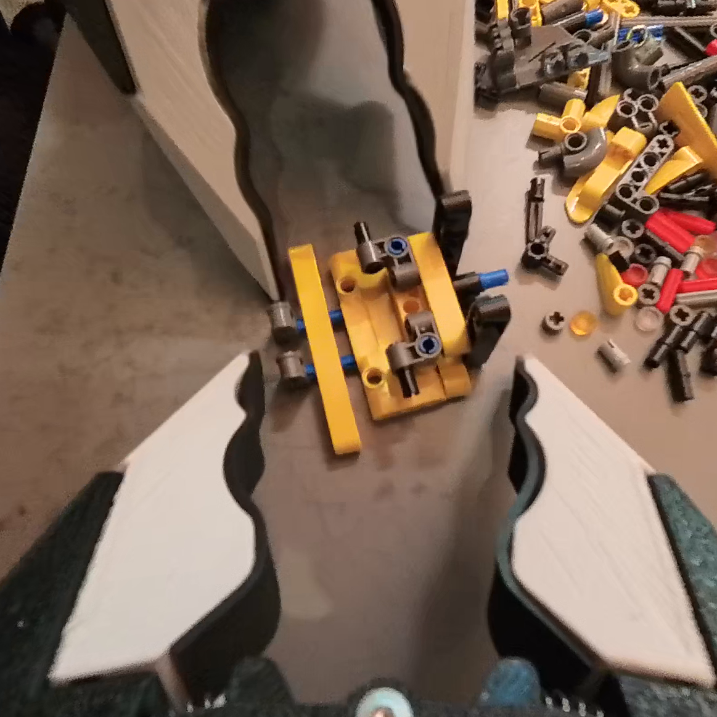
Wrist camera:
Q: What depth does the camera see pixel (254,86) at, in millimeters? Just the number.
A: 203
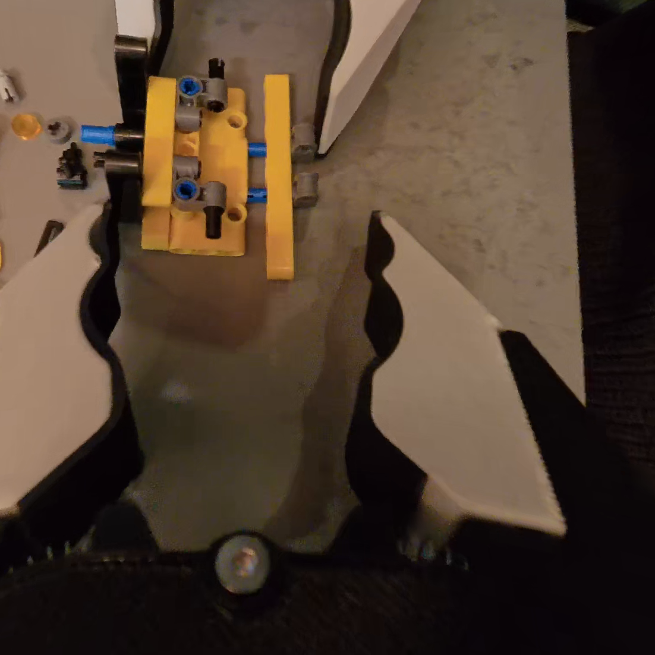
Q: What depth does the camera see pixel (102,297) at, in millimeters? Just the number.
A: 94
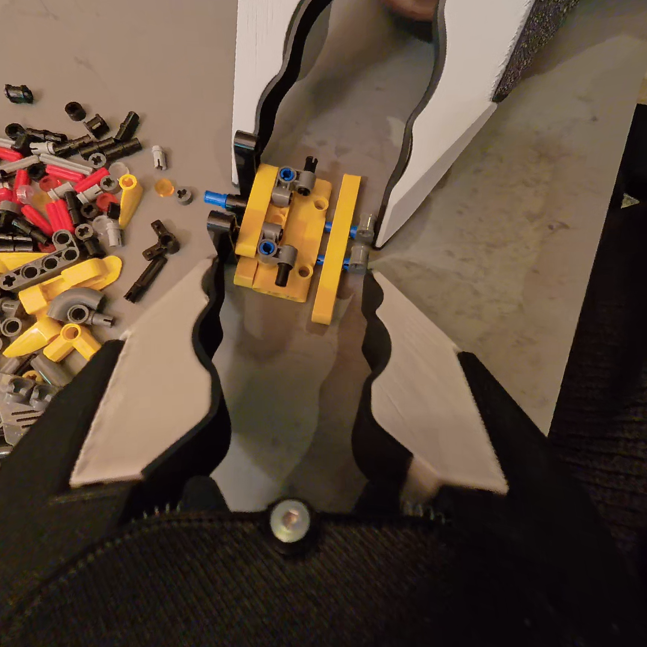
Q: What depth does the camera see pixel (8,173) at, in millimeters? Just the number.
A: 135
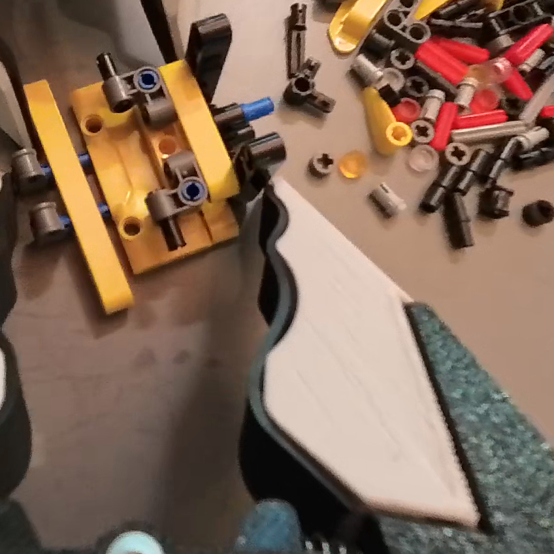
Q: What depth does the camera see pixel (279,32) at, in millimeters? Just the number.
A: 169
